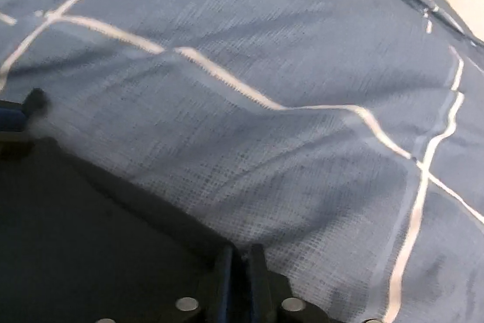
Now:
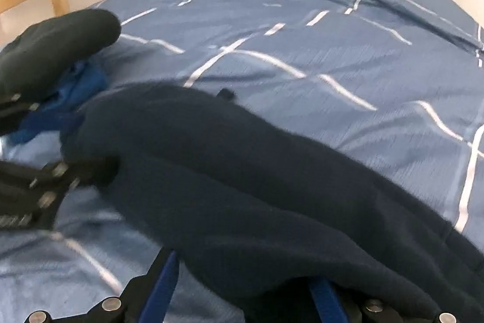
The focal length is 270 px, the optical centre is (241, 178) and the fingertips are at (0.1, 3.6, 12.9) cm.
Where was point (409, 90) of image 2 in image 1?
[338, 71]
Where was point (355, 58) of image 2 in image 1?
[252, 14]
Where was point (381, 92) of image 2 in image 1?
[290, 73]
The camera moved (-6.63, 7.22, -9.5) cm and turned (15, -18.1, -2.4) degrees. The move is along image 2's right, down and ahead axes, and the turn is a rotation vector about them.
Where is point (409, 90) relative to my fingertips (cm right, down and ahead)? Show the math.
Match in image 1: (338, 71)
Lens distortion: too large to triangulate
Estimated depth ≈ 24.9 cm
Right of the camera ≈ 18.8 cm
Down from the camera ≈ -10.0 cm
From the fingertips = (right, down, depth) - fingertips = (18.8, -10.0, 24.9) - (0.1, 3.6, 12.9) = (18.7, -13.6, 12.0) cm
If I closed now, would that point be between the fingertips? no
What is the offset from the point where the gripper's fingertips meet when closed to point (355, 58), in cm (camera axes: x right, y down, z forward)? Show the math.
Match in image 1: (252, 14)
Lens distortion: too large to triangulate
Estimated depth ≈ 27.5 cm
Right of the camera ≈ 13.4 cm
Down from the camera ≈ -14.1 cm
From the fingertips = (right, down, depth) - fingertips = (13.4, -14.1, 27.5) - (0.1, 3.6, 12.9) = (13.3, -17.7, 14.6) cm
If I closed now, would that point be between the fingertips? no
